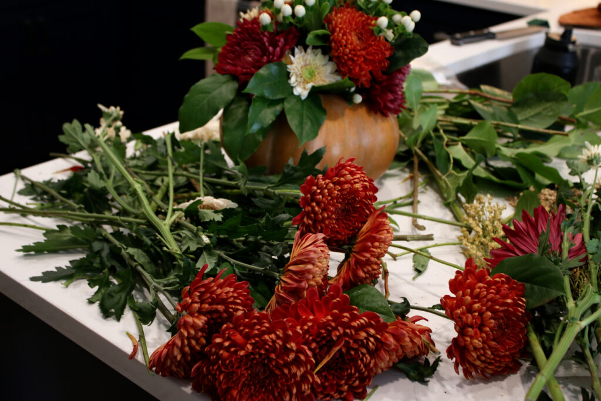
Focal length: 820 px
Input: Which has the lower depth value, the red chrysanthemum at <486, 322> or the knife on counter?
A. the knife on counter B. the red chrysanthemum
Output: B
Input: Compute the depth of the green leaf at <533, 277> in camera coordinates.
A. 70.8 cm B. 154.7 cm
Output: A
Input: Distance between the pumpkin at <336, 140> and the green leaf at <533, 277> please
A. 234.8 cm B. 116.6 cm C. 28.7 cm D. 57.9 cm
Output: C
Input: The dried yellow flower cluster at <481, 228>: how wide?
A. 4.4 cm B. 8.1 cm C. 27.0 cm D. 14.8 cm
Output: A
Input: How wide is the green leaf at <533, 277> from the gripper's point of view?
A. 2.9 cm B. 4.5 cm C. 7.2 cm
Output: B
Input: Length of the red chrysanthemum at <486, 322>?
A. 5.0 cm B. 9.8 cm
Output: B
